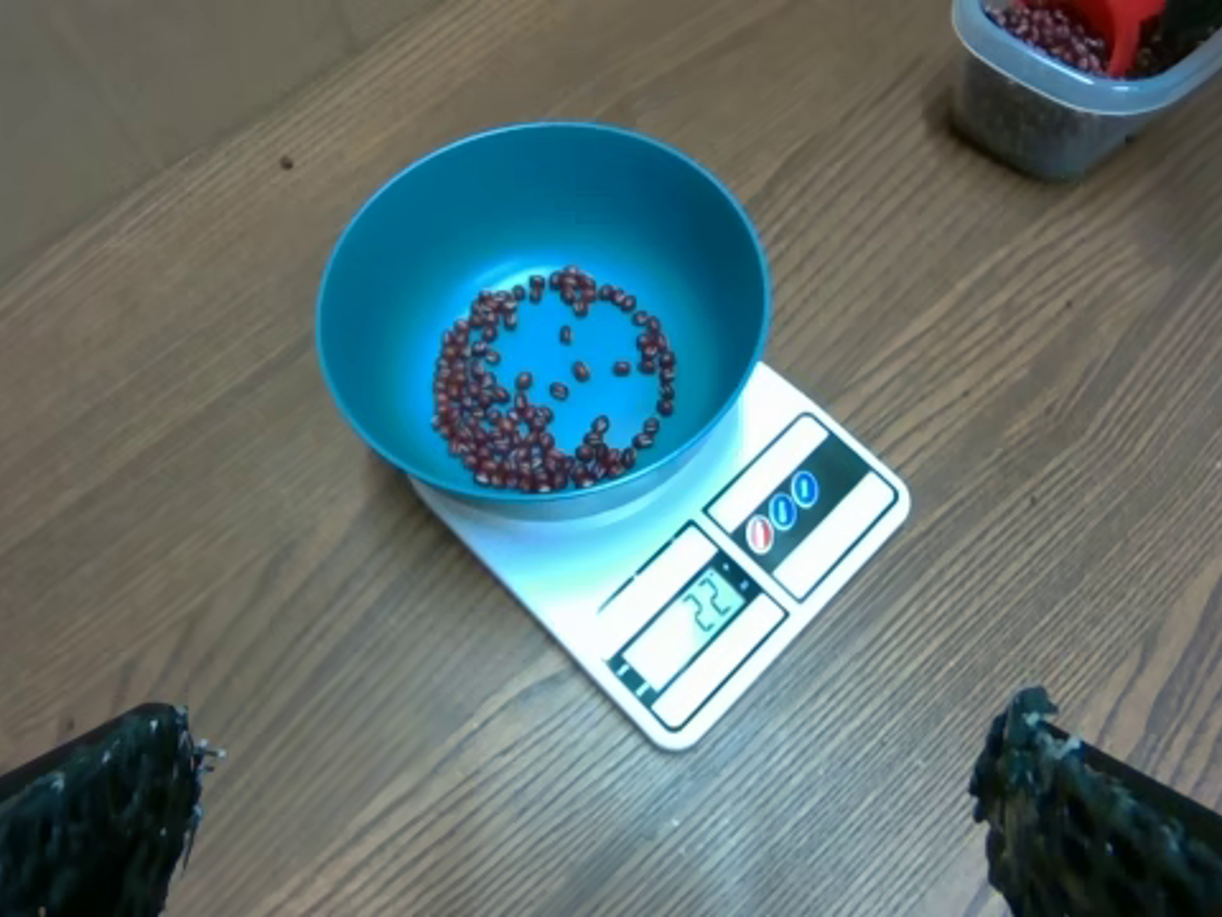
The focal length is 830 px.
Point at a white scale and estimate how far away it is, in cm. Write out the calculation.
Position in the image: (678, 584)
Edge pixels: (543, 623), (785, 382)
Size in pixels = sqrt((785 - 543)^2 + (623 - 382)^2) = 342 px
True size ≈ 15.0 cm
Depth = focal length * true size / size in pixels = 830 * 15.0 / 342 = 36.4 cm
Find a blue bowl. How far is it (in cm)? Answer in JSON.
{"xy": [535, 199], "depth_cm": 35.8}
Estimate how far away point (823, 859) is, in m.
0.31
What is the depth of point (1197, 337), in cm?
39.4
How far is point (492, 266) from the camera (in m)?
0.37
